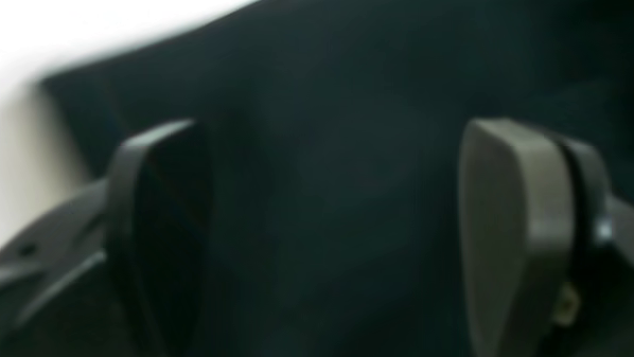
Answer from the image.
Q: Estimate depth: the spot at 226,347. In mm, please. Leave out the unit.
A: 210
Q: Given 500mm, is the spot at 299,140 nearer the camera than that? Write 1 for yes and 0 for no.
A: 1
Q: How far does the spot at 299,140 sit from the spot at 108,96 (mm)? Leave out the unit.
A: 70
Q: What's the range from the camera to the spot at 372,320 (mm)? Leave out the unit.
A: 213
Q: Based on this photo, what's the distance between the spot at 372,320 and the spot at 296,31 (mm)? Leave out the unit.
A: 111
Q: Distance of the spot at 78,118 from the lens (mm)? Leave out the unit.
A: 212
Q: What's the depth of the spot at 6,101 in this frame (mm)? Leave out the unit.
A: 212
